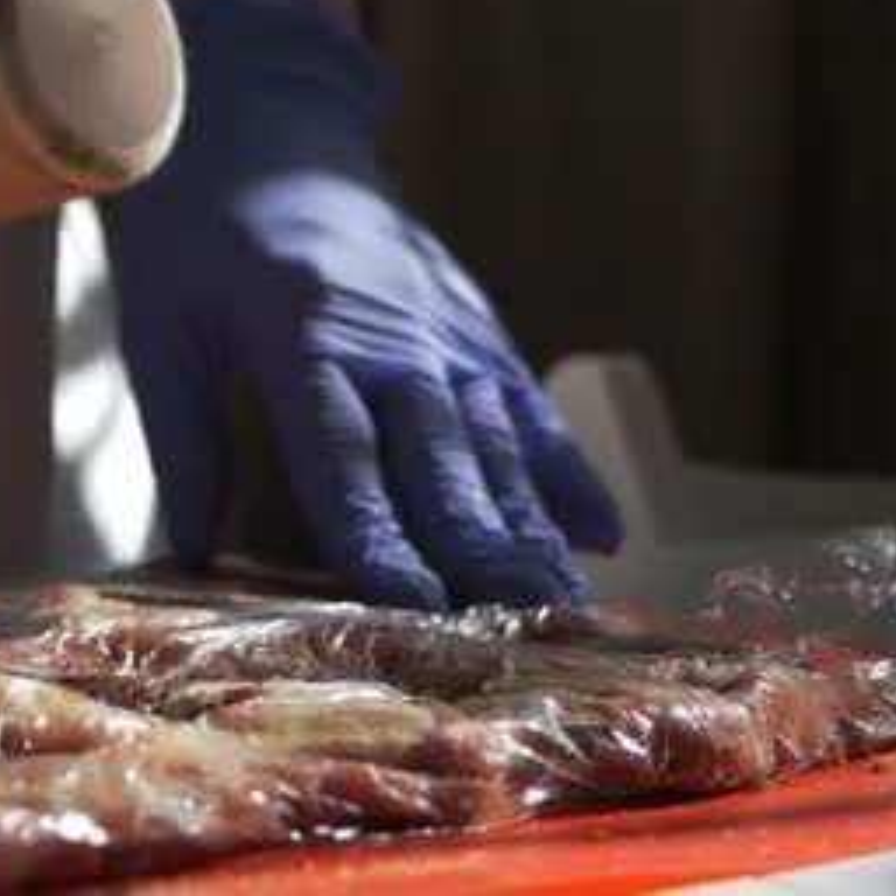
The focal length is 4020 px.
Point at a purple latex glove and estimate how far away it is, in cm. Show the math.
Position in the image: (334, 327)
Edges: (180, 5), (488, 600)
Span in the image = √((488 − 180)² + (600 − 5)²) = 670 px
Actual span ≈ 21.1 cm
Depth = focal length × actual span / span in the image = 4020 × 21.1 / 670 = 126.6 cm
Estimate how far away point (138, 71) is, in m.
0.845
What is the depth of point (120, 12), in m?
0.841
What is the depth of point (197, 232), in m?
1.274
